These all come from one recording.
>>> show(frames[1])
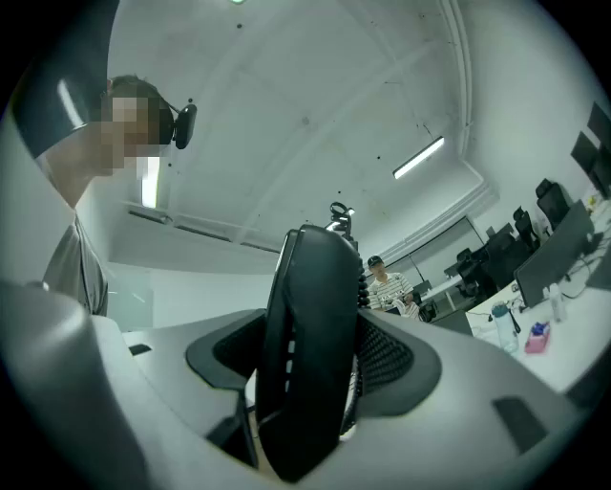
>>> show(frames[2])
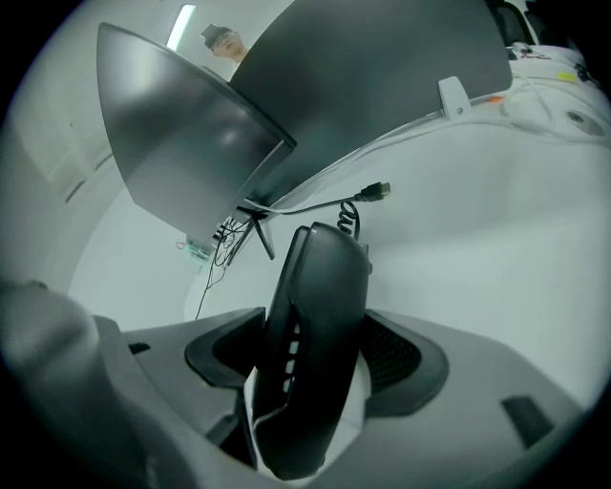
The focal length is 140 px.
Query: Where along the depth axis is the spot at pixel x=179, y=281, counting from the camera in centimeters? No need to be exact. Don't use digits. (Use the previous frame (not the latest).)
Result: one hundred seventy-two centimetres
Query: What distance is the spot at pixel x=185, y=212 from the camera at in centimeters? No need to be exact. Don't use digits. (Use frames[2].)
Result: thirty-three centimetres
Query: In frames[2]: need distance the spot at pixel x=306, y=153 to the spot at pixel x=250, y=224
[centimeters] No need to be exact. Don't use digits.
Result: thirty-three centimetres
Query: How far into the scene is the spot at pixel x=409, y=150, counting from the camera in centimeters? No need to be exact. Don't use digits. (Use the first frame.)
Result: two hundred forty-one centimetres
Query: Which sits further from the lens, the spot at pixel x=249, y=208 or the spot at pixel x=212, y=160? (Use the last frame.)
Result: the spot at pixel x=249, y=208
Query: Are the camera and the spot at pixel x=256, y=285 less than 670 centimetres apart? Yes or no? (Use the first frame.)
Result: yes
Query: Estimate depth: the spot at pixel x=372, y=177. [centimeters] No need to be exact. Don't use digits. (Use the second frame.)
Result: twenty centimetres
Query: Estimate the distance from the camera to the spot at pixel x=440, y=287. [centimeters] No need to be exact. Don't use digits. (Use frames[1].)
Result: two hundred thirty-five centimetres
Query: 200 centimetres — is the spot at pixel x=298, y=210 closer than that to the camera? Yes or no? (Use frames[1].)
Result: no
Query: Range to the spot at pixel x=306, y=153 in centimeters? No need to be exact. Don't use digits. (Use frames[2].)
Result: twenty-eight centimetres
